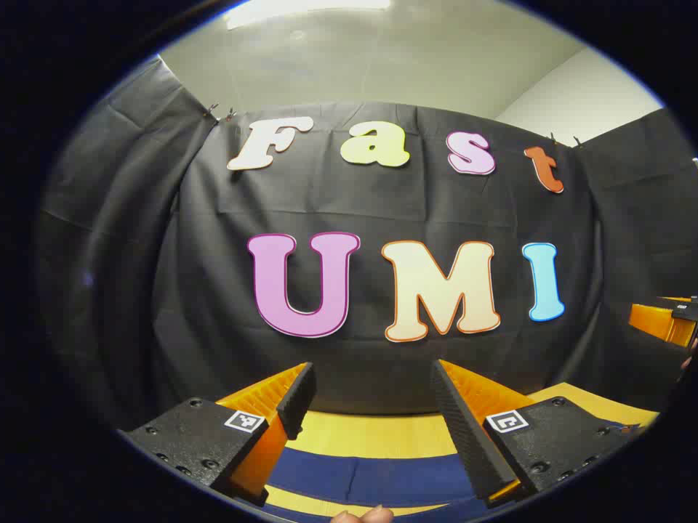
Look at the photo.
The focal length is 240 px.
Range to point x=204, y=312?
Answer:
62.0 centimetres
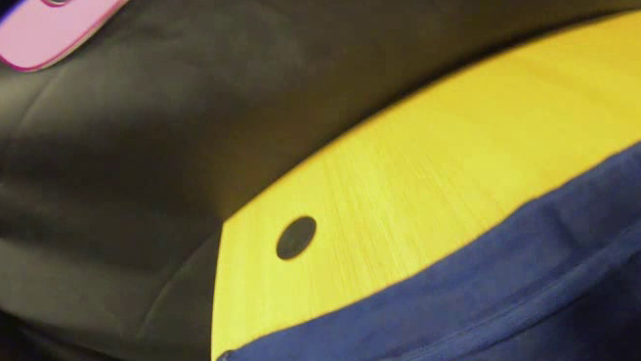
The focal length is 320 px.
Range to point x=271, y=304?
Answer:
26.4 centimetres
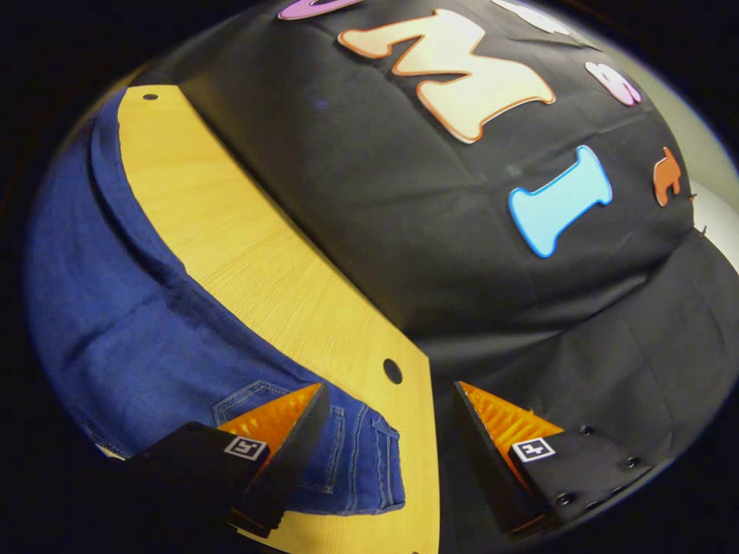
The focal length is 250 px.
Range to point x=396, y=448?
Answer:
26.4 centimetres
